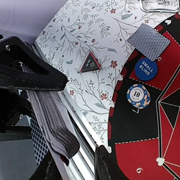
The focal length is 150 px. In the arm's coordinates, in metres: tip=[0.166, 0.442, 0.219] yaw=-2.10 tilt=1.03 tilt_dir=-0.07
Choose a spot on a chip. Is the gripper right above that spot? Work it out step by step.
Chip: pixel (139, 96)
Where the gripper would land: (77, 151)
Error right in the image ≈ 0.008 m
Error up in the image ≈ 0.079 m
Image right, in the arm's axes = (cos(yaw), sin(yaw)) = (cos(-2.10), sin(-2.10)) = (-0.505, -0.863)
Image up, in the arm's axes = (-sin(yaw), cos(yaw)) = (0.863, -0.505)
Move = error right * image right + error up * image up = 0.008 * (-0.505, -0.863) + 0.079 * (0.863, -0.505) = (0.064, -0.047) m
Target = tip + move = (0.166, 0.442) + (0.064, -0.047) = (0.230, 0.395) m
Length of the move = sqrt(0.064^2 + (-0.047)^2) = 0.079 m
Lined up (within 0.02 m)? 0.079 >= 0.02, so no
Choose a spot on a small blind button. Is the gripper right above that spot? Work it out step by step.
Small blind button: pixel (145, 69)
Where the gripper would land: (77, 151)
Error right in the image ≈ 0.028 m
Error up in the image ≈ 0.134 m
Image right, in the arm's axes = (cos(yaw), sin(yaw)) = (cos(-2.10), sin(-2.10)) = (-0.505, -0.863)
Image up, in the arm's axes = (-sin(yaw), cos(yaw)) = (0.863, -0.505)
Move = error right * image right + error up * image up = 0.028 * (-0.505, -0.863) + 0.134 * (0.863, -0.505) = (0.102, -0.092) m
Target = tip + move = (0.166, 0.442) + (0.102, -0.092) = (0.268, 0.350) m
Length of the move = sqrt(0.102^2 + (-0.092)^2) = 0.137 m
Lined up (within 0.02 m)? 0.137 >= 0.02, so no
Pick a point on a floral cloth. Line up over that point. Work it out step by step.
Floral cloth: pixel (88, 28)
Where the gripper would land: (77, 151)
Error right in the image ≈ -0.099 m (measured parallel to the ground, though from here the point appears right of the landing spot)
Error up in the image ≈ 0.310 m
Image right, in the arm's axes = (cos(yaw), sin(yaw)) = (cos(-2.10), sin(-2.10)) = (-0.505, -0.863)
Image up, in the arm's axes = (-sin(yaw), cos(yaw)) = (0.863, -0.505)
Move = error right * image right + error up * image up = -0.099 * (-0.505, -0.863) + 0.310 * (0.863, -0.505) = (0.318, -0.071) m
Target = tip + move = (0.166, 0.442) + (0.318, -0.071) = (0.484, 0.371) m
Length of the move = sqrt(0.318^2 + (-0.071)^2) = 0.326 m
Already lined up (within 0.02 m)? 0.326 >= 0.02, so no
